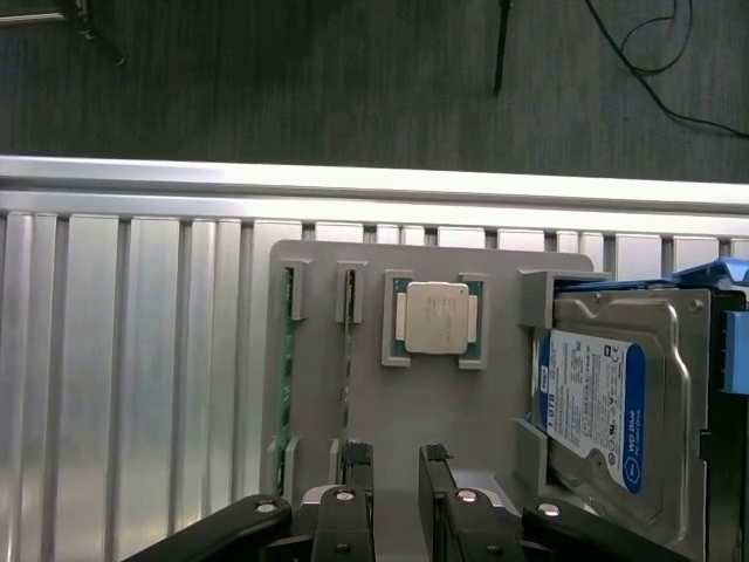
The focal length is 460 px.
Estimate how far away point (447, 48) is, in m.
1.170
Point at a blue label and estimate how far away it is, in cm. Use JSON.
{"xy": [633, 445], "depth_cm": 18.1}
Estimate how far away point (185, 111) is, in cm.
113.1
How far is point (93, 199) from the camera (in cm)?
29.6
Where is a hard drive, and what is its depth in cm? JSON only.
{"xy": [636, 415], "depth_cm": 18.0}
